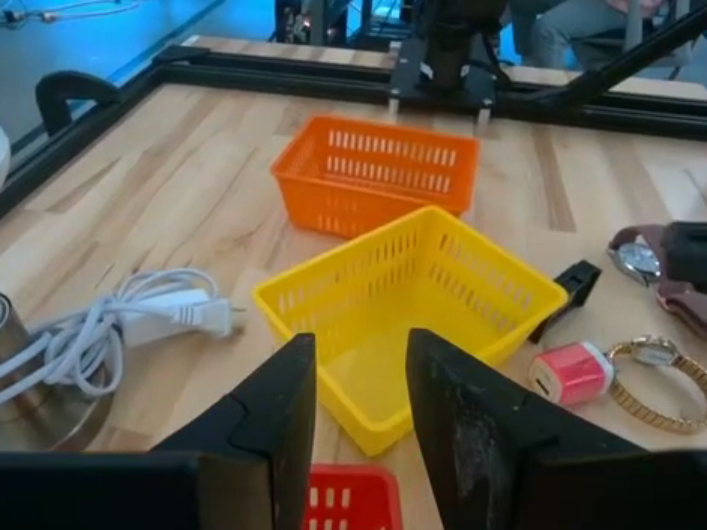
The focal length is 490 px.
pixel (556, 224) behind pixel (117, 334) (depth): 6 inches
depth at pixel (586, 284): 13 inches
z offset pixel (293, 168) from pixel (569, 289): 3 inches
